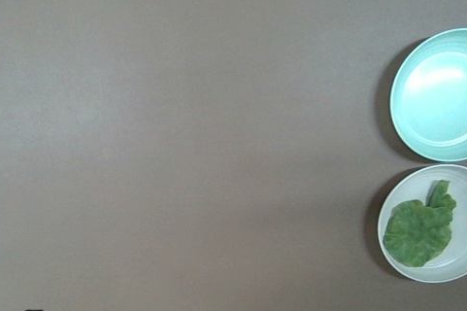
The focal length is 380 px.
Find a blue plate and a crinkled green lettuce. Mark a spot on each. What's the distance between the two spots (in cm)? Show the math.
Blue plate: at (439, 93), depth ≈ 58.6 cm
Crinkled green lettuce: at (416, 234), depth ≈ 62.2 cm
Difference across the image ≈ 22.6 cm
Depth difference = 62.2 - 58.6 = 3.6 cm
Distance = √(difference across the image² + depth difference²) = √(22.6² + 3.6²) = 22.9 cm
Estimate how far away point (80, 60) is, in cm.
59.8
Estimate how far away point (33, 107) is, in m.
0.61
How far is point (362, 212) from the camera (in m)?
0.63
